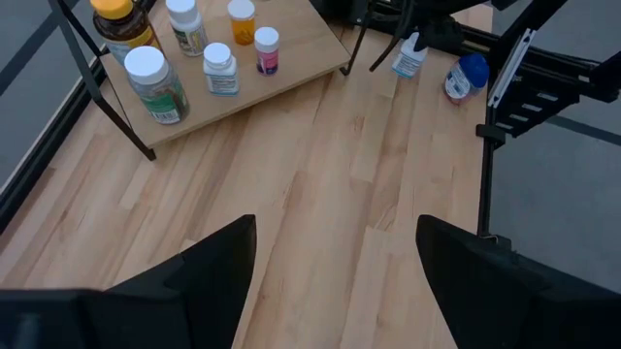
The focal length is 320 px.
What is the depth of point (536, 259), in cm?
146.0
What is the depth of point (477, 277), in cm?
7.5
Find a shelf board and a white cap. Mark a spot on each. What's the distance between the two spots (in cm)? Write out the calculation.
Shelf board: at (313, 53), depth ≈ 59.0 cm
White cap: at (146, 61), depth ≈ 40.6 cm
Offset in the image plane ≈ 23.4 cm
Depth offset = 59.0 - 40.6 = 18.4 cm
Total distance = sqrt(offset in the image plane^2 + depth offset^2) = sqrt(23.4^2 + 18.4^2) = 29.8 cm
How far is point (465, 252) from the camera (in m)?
0.079
